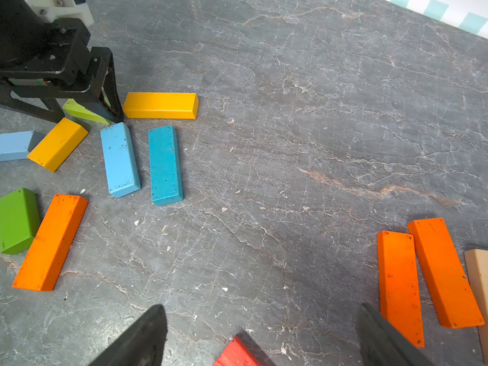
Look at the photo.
What would you say the width of the brighter blue block at 123,179 is (centimetres)?
=> Approximately 3.4 cm
depth of the long orange block at 38,275
In centimetres, please.
=> Approximately 21.3 cm
